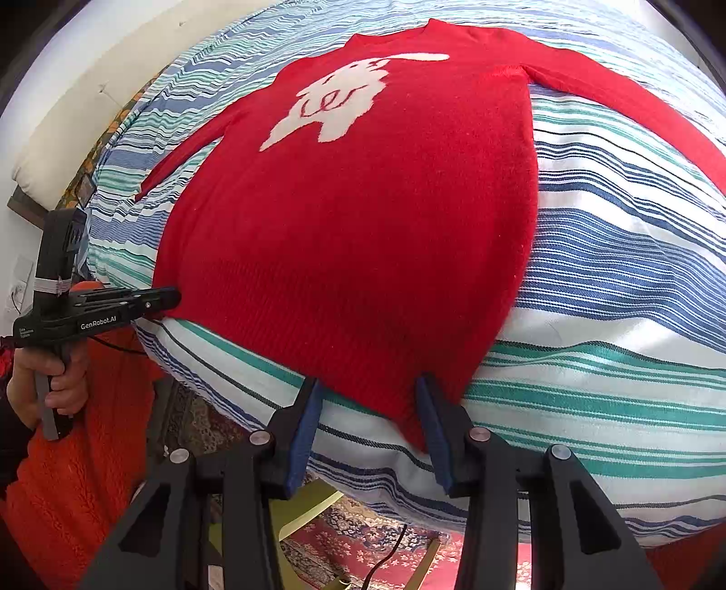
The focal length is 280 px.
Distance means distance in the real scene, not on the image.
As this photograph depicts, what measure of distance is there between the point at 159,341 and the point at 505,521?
0.839 feet

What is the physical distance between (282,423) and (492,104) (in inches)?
8.49

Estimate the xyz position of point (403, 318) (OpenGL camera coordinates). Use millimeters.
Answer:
(16, -4, -115)

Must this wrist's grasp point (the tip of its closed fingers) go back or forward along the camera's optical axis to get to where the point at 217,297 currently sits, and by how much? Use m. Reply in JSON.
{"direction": "forward", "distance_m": 0.034}

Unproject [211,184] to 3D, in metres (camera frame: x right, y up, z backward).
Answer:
(-0.159, 0.129, -0.234)

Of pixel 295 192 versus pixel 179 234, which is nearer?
pixel 295 192

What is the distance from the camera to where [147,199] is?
0.351 metres

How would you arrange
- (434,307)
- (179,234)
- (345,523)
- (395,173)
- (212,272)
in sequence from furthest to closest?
(345,523) > (179,234) > (212,272) > (395,173) > (434,307)

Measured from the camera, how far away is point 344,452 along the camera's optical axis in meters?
0.106

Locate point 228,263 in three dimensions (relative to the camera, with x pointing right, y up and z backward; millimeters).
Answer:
(-92, 31, -169)

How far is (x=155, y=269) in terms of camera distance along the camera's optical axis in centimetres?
22.6

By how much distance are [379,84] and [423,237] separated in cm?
19.5

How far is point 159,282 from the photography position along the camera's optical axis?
0.213 meters

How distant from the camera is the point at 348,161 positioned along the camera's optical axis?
0.157m

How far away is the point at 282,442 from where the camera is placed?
77 millimetres

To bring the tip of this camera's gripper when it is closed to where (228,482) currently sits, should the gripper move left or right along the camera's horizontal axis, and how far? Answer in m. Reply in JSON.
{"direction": "left", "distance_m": 0.037}

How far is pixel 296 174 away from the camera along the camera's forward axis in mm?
174

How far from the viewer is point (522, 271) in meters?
0.100

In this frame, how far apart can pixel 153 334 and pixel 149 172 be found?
507mm

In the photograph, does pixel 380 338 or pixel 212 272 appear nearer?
pixel 380 338

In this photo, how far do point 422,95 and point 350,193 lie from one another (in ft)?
0.373

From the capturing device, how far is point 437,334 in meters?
0.108

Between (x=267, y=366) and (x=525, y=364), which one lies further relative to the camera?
(x=267, y=366)

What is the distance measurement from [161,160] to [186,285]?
0.480 m

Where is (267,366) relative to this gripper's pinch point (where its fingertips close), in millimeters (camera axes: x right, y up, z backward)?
(-51, 8, -3)

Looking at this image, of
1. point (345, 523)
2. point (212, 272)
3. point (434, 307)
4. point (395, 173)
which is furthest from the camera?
point (345, 523)

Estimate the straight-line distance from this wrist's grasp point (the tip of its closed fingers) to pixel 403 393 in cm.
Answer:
2.6
